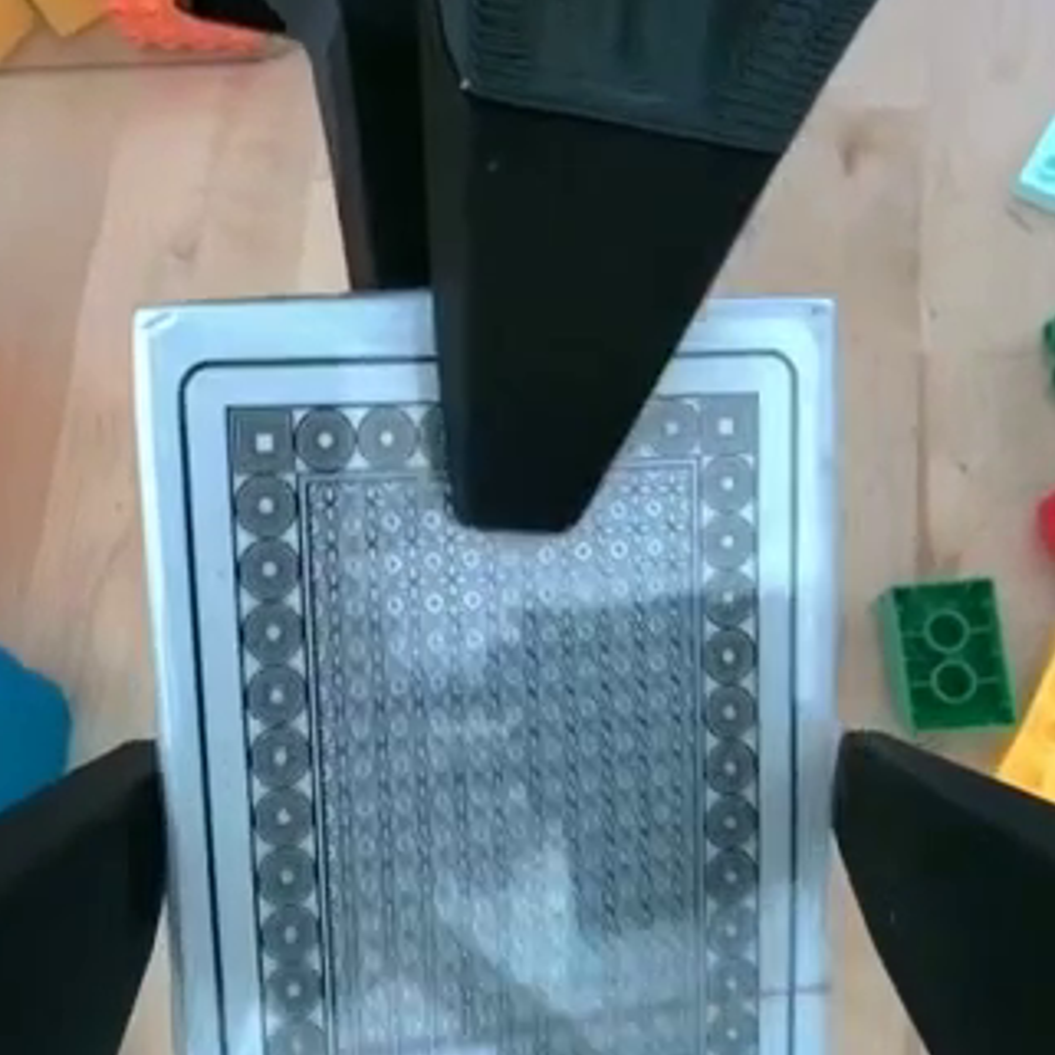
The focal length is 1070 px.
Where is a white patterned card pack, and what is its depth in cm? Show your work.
Position in the image: (491, 773)
Endpoints: (162, 733), (836, 727)
Size in the image = sqrt((836 - 162)^2 + (733 - 727)^2) = 674 px
Actual size ≈ 6.6 cm
Depth = focal length * actual size / size in the image = 1070 * 6.6 / 674 = 10.5 cm
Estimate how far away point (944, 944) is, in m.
0.087
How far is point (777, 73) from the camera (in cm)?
8.5
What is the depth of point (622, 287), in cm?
8.9
